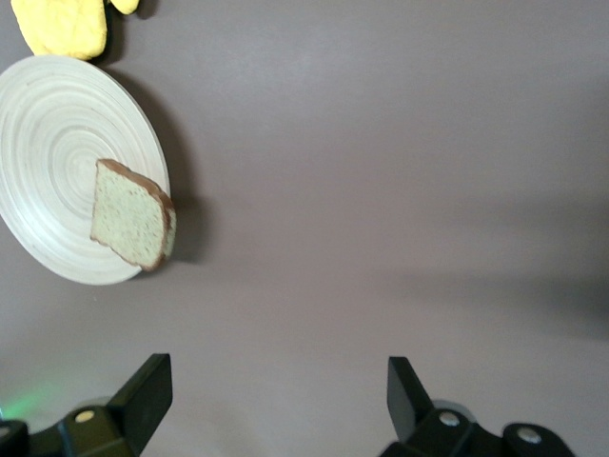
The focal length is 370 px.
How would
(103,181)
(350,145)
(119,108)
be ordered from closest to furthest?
(350,145) < (119,108) < (103,181)

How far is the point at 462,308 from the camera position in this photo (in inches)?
16.80

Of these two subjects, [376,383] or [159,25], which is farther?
[376,383]

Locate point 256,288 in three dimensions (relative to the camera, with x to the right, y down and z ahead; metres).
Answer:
(-0.068, 0.077, 0.494)

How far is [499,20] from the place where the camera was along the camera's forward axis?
0.342 m

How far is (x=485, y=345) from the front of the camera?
43.2 cm

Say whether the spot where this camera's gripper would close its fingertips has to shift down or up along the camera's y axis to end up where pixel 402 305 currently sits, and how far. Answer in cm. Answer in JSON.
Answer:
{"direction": "down", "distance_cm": 3.1}

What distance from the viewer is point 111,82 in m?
0.424

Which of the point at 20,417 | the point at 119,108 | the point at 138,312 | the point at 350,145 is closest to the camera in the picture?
the point at 350,145

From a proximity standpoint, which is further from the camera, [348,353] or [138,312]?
[138,312]

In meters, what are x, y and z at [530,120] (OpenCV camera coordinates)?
(0.219, -0.107, 0.357)

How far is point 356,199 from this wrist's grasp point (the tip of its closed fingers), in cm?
28.6

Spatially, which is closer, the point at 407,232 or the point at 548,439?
the point at 548,439

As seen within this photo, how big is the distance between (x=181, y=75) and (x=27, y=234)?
0.343 metres

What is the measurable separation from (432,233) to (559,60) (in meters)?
0.201

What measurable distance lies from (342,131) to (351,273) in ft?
0.553

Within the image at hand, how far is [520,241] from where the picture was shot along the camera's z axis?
15.35 inches

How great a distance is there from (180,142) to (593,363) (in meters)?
0.547

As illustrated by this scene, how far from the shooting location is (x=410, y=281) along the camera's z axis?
434 mm

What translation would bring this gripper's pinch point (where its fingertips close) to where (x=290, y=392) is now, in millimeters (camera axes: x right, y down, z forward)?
(-13, 174, 364)

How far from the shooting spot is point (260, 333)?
1.682ft

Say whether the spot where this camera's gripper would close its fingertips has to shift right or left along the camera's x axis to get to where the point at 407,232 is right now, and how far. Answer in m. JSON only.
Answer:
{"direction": "right", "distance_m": 0.125}

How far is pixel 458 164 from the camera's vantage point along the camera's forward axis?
38.5 cm

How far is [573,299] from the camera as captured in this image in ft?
1.286

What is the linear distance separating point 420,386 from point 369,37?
1.166 ft

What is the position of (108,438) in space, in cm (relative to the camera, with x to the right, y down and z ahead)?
(-5.2, 5.5, 9.6)

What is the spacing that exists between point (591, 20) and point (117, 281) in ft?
1.999
